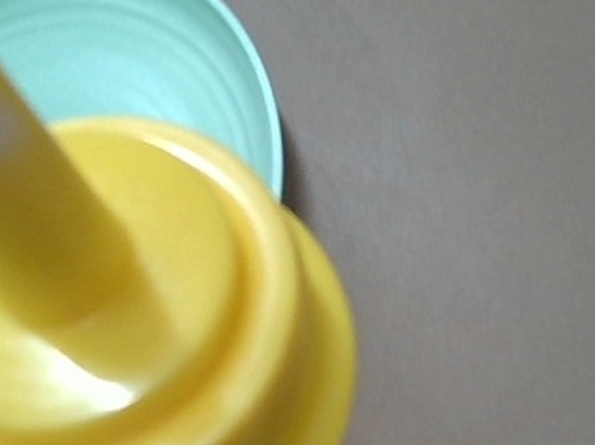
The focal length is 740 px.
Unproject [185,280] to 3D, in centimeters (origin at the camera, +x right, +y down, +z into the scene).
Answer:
(-0.9, 0.5, 6.0)

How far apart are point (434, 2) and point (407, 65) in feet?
0.084

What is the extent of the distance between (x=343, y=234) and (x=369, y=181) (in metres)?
0.020

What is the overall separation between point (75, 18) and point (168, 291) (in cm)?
25.1

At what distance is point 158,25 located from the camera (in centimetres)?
27.3

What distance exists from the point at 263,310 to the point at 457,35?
219 millimetres

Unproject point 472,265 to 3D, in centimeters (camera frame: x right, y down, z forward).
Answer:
(5.5, 1.4, 23.3)

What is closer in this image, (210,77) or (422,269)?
(422,269)

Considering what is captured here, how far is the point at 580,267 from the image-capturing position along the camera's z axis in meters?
0.226

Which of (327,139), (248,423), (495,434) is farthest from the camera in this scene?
(327,139)

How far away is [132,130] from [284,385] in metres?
0.029

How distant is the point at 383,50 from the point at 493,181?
0.062 m

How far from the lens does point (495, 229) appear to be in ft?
0.773

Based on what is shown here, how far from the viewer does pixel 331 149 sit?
0.256m

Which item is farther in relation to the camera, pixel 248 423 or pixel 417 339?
pixel 417 339

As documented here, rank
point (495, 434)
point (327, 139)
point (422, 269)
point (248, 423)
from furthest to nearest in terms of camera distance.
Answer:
point (327, 139), point (422, 269), point (495, 434), point (248, 423)

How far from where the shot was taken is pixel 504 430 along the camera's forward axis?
8.46 inches

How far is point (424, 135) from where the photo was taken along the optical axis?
251 mm

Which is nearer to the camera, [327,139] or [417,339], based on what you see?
[417,339]

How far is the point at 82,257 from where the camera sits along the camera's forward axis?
5.7 cm

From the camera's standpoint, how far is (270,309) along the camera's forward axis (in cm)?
6.2

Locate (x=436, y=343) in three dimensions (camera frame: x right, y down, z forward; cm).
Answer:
(4.3, 3.8, 22.8)

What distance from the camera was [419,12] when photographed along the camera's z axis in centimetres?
26.7
